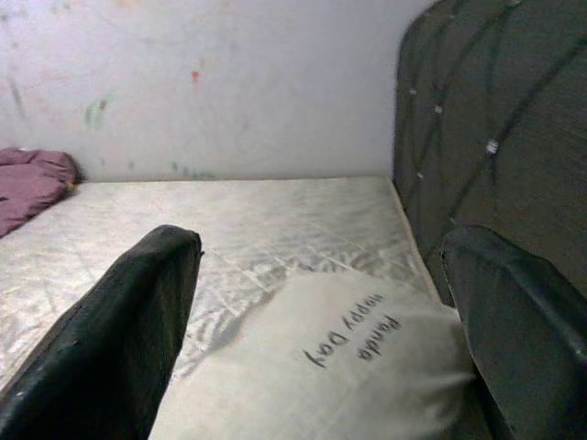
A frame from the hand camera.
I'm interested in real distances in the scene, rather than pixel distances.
As the crow flies, pixel (39, 302) to pixel (408, 64) is 42.9 inches.
Of pixel (424, 254) and pixel (408, 64), the camera is closer to pixel (424, 254).
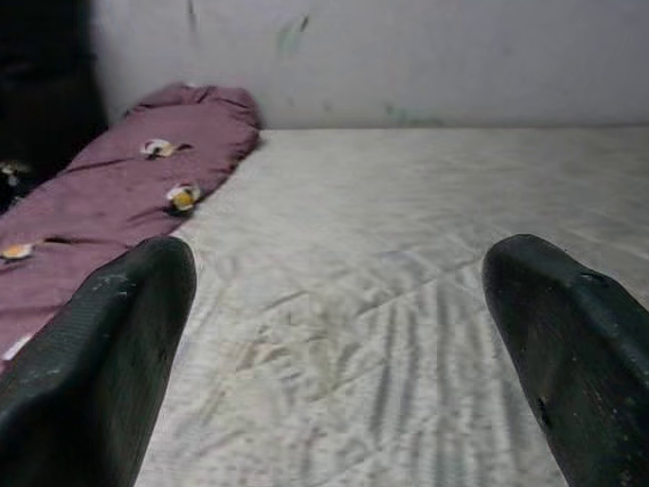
As the crow flies, pixel (189, 89) to pixel (165, 141) is 9.3 inches.
Of pixel (631, 238) and pixel (533, 156), the camera is closer to pixel (631, 238).
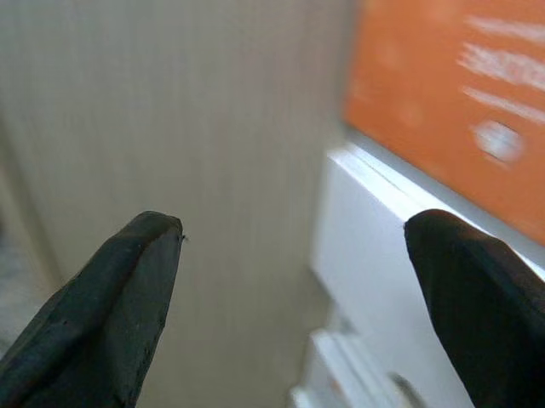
As the crow flies, pixel (55, 206) to pixel (467, 212) is 11.6 inches.
Of pixel (467, 212) and pixel (304, 319), the camera is closer to pixel (467, 212).
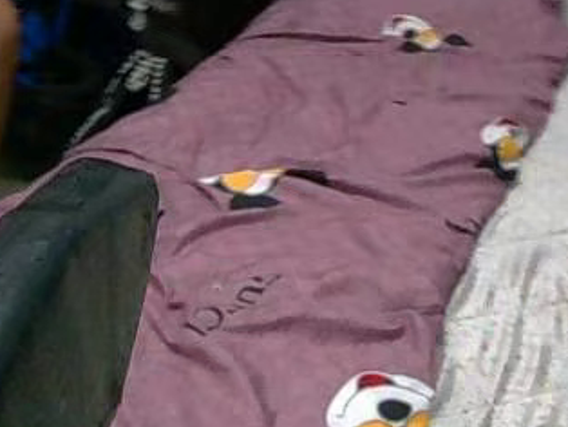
As the crow flies, pixel (348, 183) to pixel (20, 332) is 27.8 inches.
Of pixel (340, 279) and pixel (154, 183), the camera is closer to pixel (154, 183).
